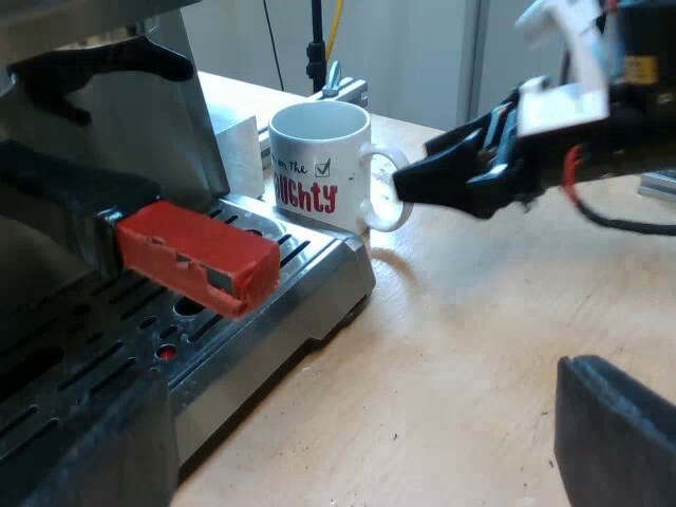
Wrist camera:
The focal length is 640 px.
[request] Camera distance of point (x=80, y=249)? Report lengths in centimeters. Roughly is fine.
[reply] 20 centimeters
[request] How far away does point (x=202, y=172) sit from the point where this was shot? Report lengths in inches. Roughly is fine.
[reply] 18 inches
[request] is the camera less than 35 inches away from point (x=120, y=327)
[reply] Yep
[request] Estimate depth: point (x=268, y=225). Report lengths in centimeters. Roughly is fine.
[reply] 45 centimeters
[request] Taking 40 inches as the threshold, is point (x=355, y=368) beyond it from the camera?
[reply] Nope
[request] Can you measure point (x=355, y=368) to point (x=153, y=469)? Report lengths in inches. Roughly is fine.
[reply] 12 inches
